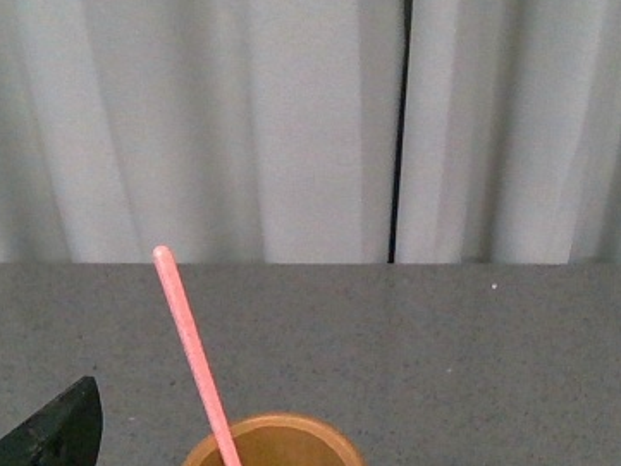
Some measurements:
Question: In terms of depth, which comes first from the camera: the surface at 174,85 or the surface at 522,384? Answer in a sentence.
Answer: The surface at 522,384 is nearer the lens.

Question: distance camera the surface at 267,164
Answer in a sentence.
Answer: I'd estimate 24.9 in.

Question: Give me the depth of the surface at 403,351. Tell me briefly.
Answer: 21.9 in from the camera.

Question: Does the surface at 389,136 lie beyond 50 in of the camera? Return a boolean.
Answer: False

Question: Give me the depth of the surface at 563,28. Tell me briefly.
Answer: Roughly 22.5 in.

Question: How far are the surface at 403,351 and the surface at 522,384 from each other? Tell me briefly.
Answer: Roughly 3.8 in in a straight line.

